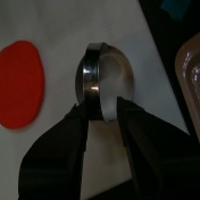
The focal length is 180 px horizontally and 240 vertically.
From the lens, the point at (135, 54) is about 7 inches away.
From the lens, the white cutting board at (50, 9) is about 8 inches away.
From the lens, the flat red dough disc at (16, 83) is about 8 inches away.
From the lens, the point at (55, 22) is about 8 inches away.
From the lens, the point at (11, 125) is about 8 inches away.
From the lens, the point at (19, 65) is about 8 inches away.
